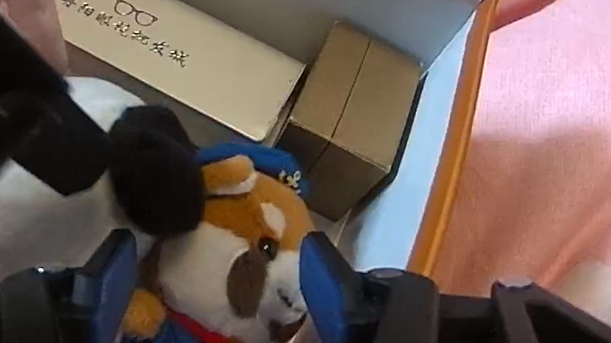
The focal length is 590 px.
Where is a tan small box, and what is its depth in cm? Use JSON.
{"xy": [349, 116], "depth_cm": 22.3}
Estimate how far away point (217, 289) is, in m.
0.170
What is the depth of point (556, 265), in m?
0.208
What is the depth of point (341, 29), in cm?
24.5
